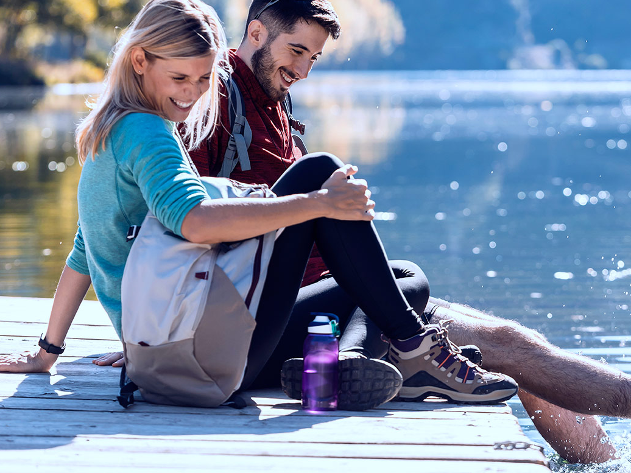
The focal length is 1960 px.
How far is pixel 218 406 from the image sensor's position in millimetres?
6147

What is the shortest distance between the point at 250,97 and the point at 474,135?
4311cm

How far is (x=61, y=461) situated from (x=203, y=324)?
68 centimetres

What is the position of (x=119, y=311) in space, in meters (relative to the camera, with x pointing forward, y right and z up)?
(6.18, -0.62, -0.24)

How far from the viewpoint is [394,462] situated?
17.0 feet

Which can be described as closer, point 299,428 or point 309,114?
point 299,428

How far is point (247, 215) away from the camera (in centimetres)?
562

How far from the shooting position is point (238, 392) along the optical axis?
636 centimetres

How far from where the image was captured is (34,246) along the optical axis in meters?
19.1

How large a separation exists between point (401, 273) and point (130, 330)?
1.40m

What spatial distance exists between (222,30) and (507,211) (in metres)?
19.4

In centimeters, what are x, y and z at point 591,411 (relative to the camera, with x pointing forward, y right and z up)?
(692, 98, -62)

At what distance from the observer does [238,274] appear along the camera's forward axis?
5.71 m

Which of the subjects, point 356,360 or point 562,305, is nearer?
point 356,360

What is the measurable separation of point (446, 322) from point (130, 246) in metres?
1.54

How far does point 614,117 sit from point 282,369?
194 ft

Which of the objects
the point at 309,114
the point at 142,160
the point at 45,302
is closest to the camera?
the point at 142,160

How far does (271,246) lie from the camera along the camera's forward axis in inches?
230

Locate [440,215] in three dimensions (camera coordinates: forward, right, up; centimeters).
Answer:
(2421, 154, 26)

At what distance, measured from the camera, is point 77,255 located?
666 centimetres

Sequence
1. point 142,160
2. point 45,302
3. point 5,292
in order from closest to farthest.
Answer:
point 142,160
point 45,302
point 5,292

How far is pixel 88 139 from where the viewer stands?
5756 millimetres

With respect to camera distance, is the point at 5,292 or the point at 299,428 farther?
the point at 5,292
